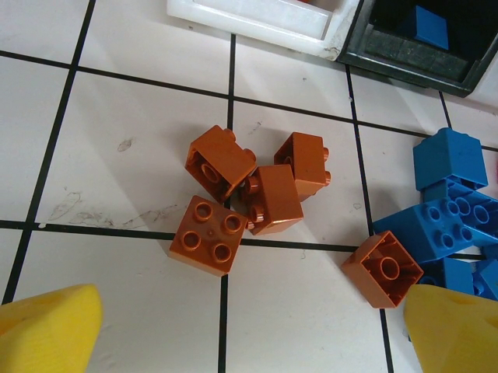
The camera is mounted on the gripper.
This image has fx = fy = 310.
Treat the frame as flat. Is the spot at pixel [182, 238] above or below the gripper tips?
above
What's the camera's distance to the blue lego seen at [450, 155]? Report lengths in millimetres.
211 mm
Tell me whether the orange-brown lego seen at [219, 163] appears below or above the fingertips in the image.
above
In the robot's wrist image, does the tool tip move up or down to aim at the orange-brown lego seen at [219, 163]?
up
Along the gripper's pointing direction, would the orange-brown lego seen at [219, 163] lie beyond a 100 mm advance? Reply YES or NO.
NO
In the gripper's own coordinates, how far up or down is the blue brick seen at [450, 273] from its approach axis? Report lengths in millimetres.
down: 49 mm
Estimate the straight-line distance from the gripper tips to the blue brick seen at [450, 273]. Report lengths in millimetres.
141 mm
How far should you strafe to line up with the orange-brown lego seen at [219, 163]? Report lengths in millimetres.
left: 16 mm
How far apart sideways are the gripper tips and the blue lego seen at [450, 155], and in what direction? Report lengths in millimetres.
right: 138 mm
